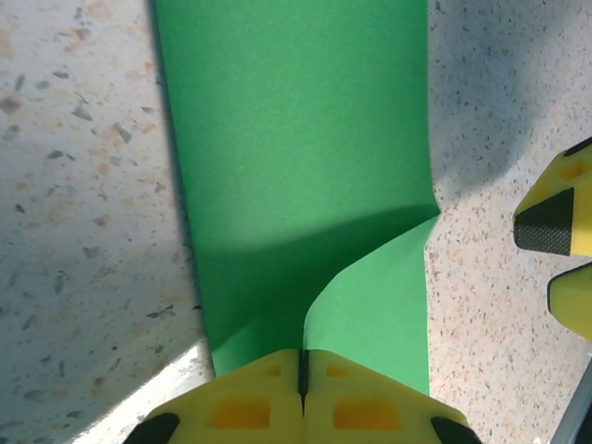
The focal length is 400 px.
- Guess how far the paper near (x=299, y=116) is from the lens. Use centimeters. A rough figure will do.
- 12 centimeters
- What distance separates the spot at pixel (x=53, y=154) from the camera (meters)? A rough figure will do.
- 0.08 meters
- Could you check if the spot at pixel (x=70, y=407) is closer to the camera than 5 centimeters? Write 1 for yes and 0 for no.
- 0
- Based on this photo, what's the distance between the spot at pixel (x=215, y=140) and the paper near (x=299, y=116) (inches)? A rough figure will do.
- 1 inch
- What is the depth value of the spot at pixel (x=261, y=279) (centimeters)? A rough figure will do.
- 11 centimeters
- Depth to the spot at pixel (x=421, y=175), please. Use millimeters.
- 155 millimeters
